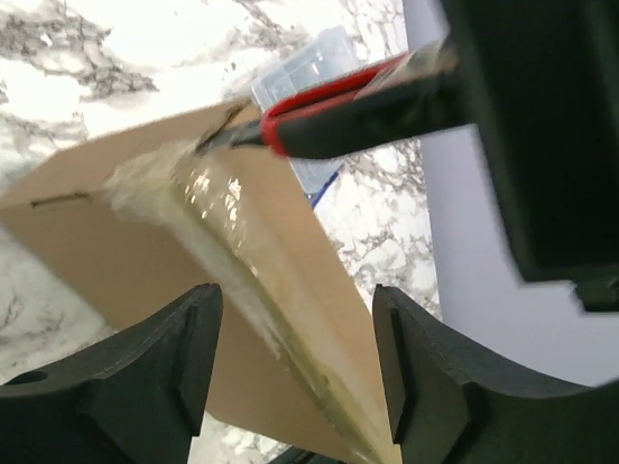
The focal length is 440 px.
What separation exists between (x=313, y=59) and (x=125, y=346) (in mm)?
481

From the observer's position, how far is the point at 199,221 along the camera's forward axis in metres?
0.17

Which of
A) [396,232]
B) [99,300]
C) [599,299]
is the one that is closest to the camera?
[599,299]

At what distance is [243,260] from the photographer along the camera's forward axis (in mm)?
183

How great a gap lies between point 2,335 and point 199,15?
33.3 centimetres

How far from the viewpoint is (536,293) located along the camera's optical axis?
29.47 inches

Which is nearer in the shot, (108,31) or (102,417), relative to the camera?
(102,417)

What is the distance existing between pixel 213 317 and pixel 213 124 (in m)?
0.09

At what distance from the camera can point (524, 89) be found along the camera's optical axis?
0.08m

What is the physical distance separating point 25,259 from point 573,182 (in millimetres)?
325

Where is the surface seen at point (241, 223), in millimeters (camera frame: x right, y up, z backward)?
(-28, 3, -183)

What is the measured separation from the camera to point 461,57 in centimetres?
8.6

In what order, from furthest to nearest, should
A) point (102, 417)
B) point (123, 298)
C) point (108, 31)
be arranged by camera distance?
point (108, 31), point (123, 298), point (102, 417)

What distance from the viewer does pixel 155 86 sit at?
390 millimetres

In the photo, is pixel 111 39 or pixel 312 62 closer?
pixel 111 39

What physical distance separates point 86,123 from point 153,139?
0.16m

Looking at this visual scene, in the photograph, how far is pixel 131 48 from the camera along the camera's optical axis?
37.5 cm

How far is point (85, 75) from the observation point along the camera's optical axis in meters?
0.34

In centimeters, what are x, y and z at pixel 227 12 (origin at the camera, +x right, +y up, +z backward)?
(-8.7, 23.2, -46.7)

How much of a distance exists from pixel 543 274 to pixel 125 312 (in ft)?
0.91

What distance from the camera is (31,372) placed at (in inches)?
3.04

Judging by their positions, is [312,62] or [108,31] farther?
[312,62]

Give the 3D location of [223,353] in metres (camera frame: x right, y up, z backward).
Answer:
(-0.052, -0.074, -0.265)
